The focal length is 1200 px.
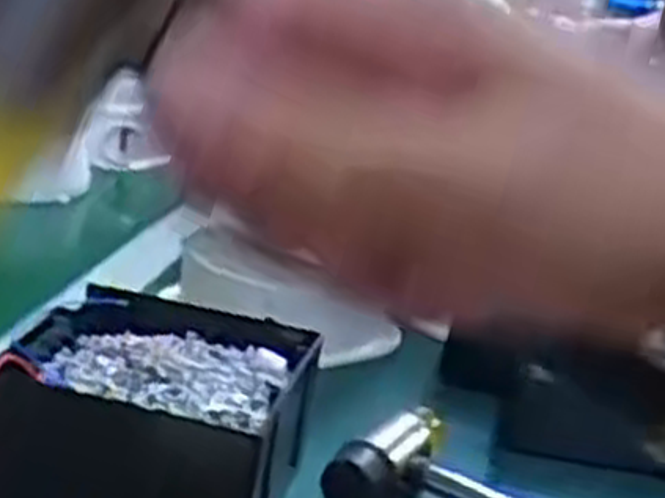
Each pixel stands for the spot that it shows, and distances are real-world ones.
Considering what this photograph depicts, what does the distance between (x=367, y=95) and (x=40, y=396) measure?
325 mm

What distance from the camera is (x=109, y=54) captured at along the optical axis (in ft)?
0.72

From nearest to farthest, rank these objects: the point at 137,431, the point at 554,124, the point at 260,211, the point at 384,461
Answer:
the point at 554,124, the point at 260,211, the point at 137,431, the point at 384,461

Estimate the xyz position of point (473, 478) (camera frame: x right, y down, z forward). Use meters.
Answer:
(0.069, 0.111, 0.579)

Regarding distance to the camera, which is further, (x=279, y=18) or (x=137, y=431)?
(x=137, y=431)

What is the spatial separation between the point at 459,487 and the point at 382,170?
379mm

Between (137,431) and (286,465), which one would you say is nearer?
(137,431)

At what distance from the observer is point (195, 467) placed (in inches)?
19.58

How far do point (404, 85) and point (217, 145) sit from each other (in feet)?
0.12

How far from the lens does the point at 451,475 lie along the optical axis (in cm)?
58.0

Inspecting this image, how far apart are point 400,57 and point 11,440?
1.144 feet

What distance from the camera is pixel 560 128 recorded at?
21.5cm

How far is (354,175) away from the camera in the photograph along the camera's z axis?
0.745 feet

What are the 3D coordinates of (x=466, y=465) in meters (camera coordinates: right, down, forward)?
(0.065, 0.106, 0.581)

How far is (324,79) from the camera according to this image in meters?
0.22

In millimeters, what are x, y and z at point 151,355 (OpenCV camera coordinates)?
(-83, 49, 551)

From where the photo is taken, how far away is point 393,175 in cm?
22.4

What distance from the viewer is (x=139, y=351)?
0.55 meters

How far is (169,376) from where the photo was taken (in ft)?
1.78

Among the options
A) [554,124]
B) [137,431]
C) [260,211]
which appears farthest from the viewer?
[137,431]

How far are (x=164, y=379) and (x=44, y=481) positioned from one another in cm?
6.8
